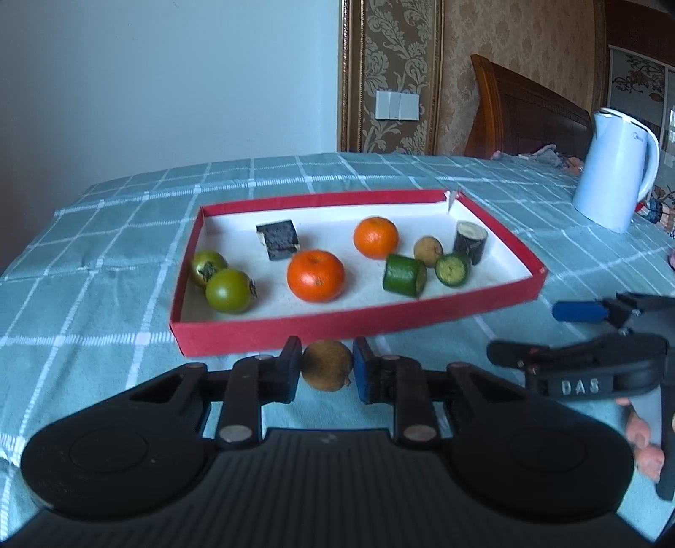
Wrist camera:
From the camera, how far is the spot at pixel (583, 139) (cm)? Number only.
165.1
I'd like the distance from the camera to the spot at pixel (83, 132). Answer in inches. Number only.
22.5
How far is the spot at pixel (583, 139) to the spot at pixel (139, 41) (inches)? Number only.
106.7
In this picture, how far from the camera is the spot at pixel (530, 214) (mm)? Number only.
437
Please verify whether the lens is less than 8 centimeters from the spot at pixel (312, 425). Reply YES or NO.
NO
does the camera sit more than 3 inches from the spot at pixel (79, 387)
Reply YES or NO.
YES
